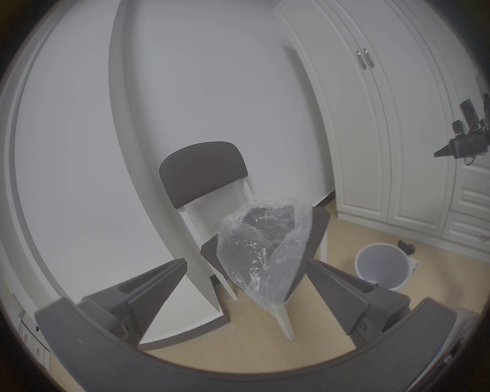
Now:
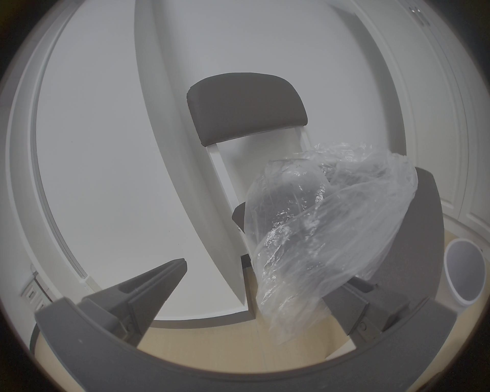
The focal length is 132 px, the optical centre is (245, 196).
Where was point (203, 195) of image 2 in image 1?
[176, 237]
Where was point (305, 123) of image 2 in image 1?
[246, 175]
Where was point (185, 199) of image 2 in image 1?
[169, 247]
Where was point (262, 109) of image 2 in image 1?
[214, 176]
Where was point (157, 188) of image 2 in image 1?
[152, 244]
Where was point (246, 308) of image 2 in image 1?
[222, 314]
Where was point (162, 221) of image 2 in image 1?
[157, 263]
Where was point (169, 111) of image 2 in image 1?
[145, 178]
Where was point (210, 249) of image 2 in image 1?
[189, 276]
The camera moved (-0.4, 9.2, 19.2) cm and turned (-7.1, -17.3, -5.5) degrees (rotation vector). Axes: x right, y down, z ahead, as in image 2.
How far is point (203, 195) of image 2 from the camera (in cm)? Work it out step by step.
Same point in image 1: (176, 237)
Lens distortion: too large to triangulate
Depth by eye: about 42.7 cm
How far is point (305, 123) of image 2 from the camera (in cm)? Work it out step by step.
Same point in image 1: (246, 175)
Lens distortion: too large to triangulate
Depth by eye: about 41.3 cm
